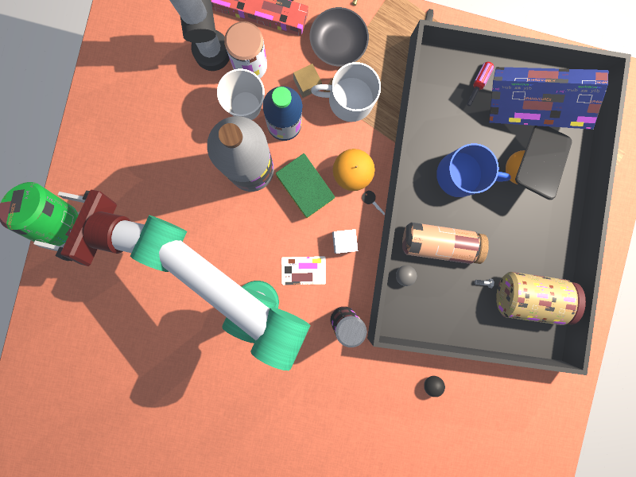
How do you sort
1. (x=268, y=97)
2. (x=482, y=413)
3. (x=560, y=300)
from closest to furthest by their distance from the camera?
(x=268, y=97) < (x=560, y=300) < (x=482, y=413)

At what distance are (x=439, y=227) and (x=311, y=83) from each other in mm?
361

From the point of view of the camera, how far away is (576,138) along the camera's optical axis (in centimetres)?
98.4

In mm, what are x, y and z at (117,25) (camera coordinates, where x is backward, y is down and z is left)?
(-947, -408, 385)

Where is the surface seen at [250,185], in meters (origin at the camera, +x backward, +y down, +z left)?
(-0.857, -0.092, 0.118)

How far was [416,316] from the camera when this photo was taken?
0.967 meters

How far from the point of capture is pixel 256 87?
913mm

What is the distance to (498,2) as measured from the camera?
5.472 feet

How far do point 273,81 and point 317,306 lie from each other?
17.59 inches

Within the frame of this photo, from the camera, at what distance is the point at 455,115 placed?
0.973 metres

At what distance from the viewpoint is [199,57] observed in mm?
919

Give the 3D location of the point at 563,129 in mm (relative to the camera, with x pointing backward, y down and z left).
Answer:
(-982, -216, -488)

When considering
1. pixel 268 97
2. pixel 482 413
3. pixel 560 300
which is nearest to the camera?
pixel 268 97

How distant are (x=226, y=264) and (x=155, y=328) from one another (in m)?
0.184

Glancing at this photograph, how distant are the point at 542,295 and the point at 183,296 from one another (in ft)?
2.192

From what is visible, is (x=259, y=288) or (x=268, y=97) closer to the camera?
(x=268, y=97)

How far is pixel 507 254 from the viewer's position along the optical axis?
976 millimetres

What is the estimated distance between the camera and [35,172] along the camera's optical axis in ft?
5.234

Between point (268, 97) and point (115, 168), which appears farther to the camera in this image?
point (115, 168)

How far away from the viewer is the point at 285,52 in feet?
3.155

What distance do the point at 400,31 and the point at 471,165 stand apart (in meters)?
0.300

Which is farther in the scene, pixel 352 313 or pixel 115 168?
pixel 115 168

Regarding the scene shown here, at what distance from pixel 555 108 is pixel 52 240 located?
2.978 feet
